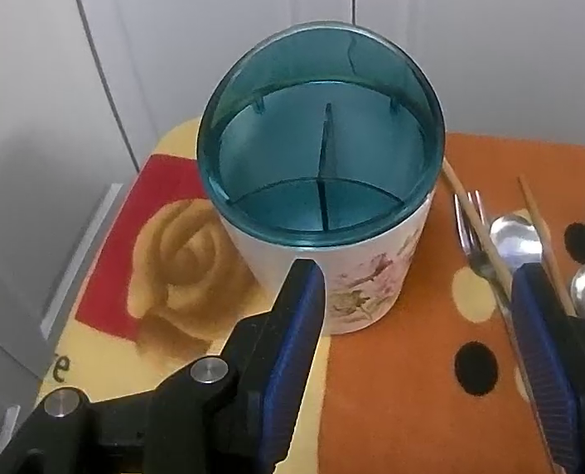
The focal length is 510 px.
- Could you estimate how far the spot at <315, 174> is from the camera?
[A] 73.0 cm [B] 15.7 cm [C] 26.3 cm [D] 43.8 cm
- [C] 26.3 cm
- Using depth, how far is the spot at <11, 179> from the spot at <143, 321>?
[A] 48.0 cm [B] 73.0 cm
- [A] 48.0 cm
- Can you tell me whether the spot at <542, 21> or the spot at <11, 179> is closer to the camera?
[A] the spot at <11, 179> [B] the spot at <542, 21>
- [B] the spot at <542, 21>
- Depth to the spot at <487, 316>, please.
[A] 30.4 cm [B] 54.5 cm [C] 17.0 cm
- [A] 30.4 cm
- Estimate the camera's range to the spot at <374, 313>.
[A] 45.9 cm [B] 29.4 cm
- [B] 29.4 cm
